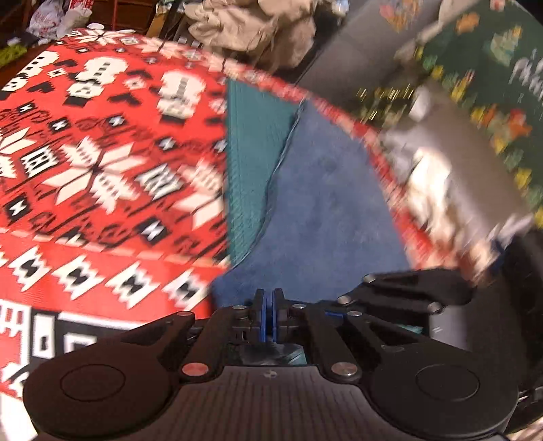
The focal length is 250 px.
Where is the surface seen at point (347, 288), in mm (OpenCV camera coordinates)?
(80, 54, 254)

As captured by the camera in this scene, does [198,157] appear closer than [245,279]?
No

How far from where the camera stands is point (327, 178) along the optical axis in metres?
0.32

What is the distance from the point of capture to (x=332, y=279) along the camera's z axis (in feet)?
0.82

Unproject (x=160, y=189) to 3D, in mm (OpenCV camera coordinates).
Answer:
(-99, -42, 207)

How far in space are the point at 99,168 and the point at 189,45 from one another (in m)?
0.91

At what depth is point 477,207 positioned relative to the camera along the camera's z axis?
0.89 metres

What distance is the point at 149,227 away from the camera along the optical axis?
18.8 cm

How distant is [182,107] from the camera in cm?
27.5

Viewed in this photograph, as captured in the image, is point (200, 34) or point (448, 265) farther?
point (200, 34)

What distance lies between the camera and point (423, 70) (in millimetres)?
1083

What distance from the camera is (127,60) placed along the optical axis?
265mm

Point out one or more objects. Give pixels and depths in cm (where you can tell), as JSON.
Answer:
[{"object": "teal striped fabric", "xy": [251, 163], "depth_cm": 28.6}, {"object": "blue denim garment", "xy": [326, 204], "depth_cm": 29.7}, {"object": "red patterned cloth", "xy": [102, 142], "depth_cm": 19.3}, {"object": "dark green patterned fabric", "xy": [492, 68]}]

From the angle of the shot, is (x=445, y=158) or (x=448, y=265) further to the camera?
(x=445, y=158)

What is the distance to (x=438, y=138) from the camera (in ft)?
3.65

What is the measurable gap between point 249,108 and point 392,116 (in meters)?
1.37

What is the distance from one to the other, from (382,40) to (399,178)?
1311 mm

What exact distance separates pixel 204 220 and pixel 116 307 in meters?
0.11
